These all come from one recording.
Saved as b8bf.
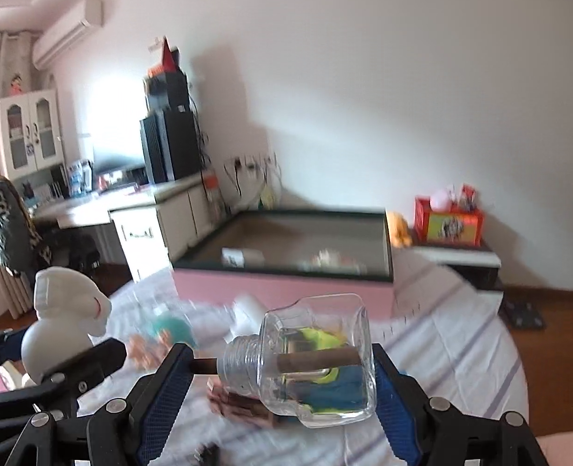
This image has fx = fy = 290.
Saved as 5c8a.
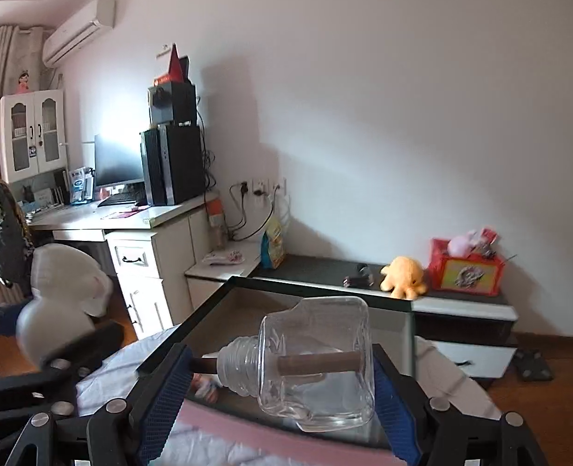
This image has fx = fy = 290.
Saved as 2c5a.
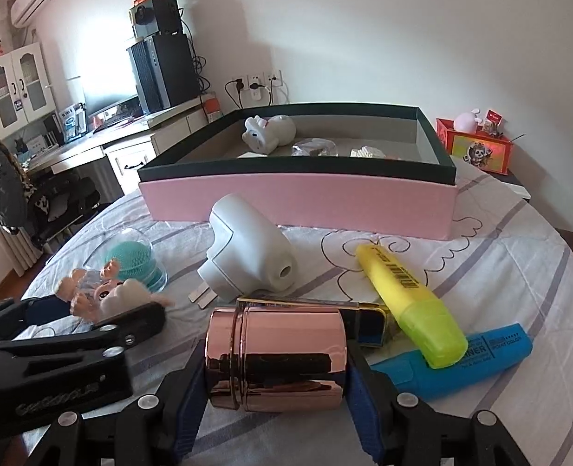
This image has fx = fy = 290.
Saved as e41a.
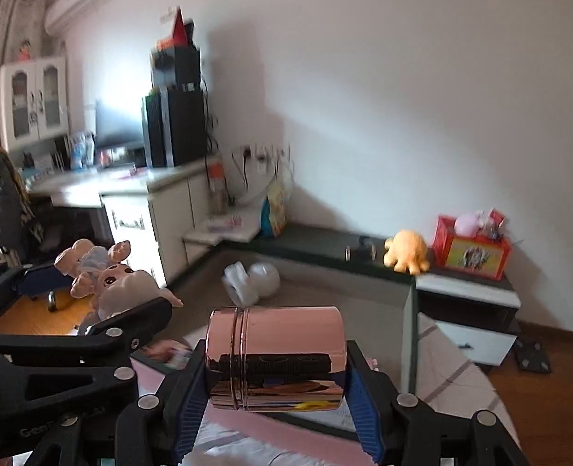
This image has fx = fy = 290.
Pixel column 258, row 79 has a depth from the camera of 122.0 centimeters.
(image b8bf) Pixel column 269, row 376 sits 8.7 centimeters from the camera.
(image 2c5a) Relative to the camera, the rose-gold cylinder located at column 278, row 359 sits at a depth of 9.1 centimeters.
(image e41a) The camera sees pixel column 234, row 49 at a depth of 119.0 centimeters.
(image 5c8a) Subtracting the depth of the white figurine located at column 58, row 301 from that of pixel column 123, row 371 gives 19.4 centimeters.
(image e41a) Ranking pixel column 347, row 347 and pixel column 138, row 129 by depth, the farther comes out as pixel column 138, row 129.
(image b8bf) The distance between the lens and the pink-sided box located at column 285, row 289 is 31.8 centimeters.
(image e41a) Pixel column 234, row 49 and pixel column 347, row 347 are 147.6 centimeters apart.
